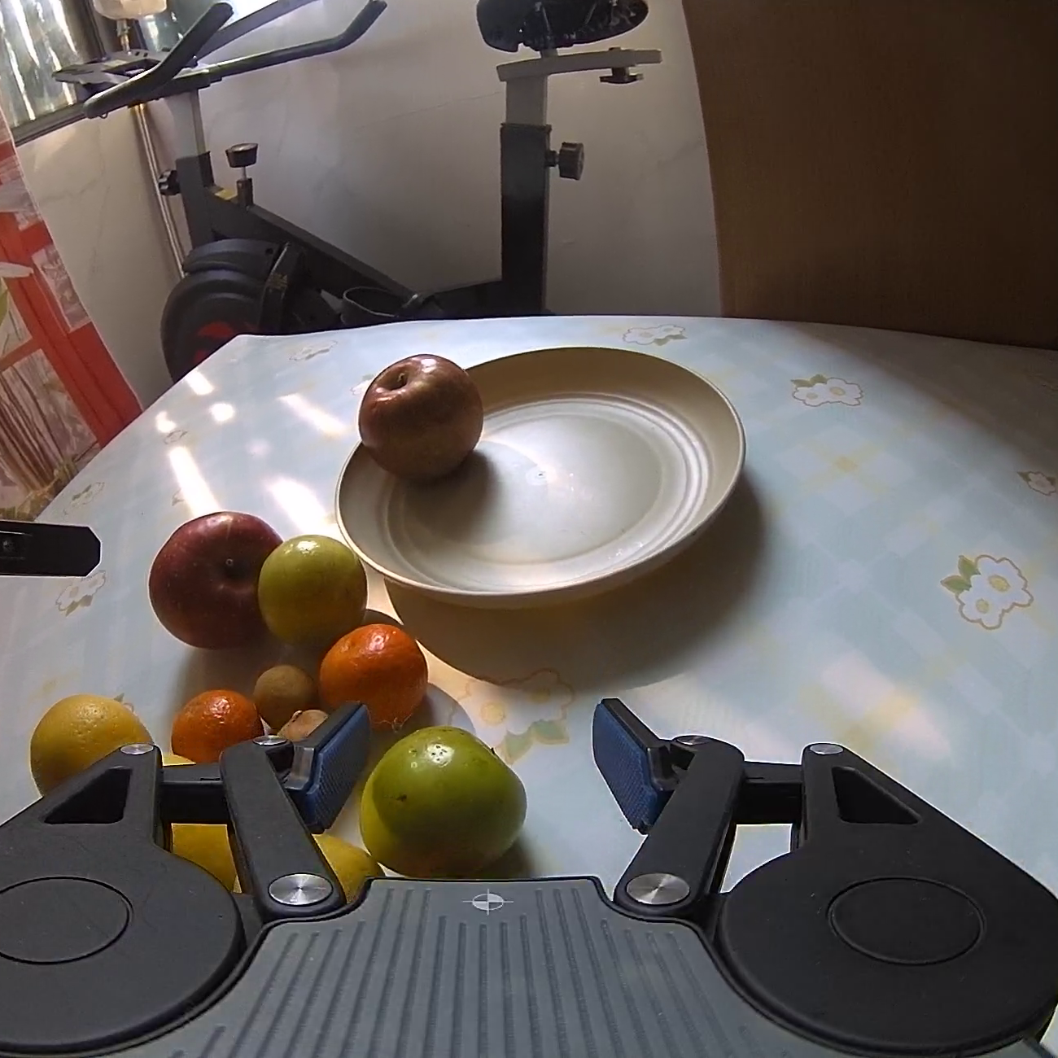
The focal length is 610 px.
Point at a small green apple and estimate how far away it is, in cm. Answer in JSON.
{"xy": [312, 588], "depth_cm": 23.9}
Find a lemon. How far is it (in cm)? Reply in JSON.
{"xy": [81, 737], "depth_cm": 18.7}
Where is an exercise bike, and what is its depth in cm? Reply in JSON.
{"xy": [314, 269], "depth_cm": 90.1}
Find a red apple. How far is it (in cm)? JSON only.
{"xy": [207, 580], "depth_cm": 24.6}
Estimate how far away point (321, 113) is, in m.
0.943
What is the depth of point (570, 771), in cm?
19.5
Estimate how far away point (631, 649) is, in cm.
22.5
